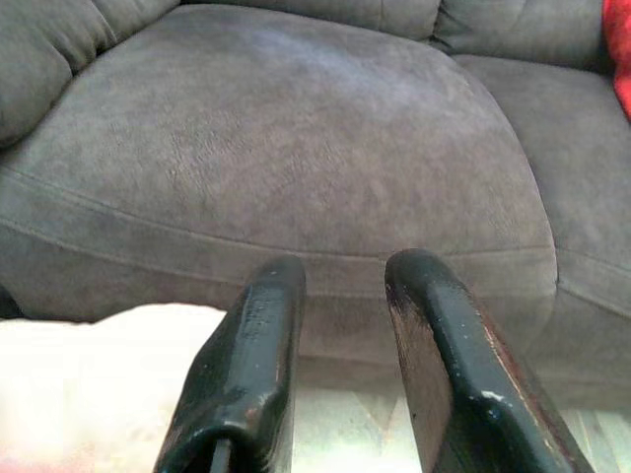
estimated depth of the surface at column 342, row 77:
41.8 centimetres
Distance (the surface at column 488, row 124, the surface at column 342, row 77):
16.9 centimetres
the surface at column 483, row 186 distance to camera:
37.4 centimetres
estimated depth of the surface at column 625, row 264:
38.2 centimetres
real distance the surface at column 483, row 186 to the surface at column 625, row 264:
16.0 centimetres
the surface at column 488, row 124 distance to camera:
43.6 centimetres
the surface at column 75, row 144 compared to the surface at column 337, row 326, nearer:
the surface at column 75, row 144
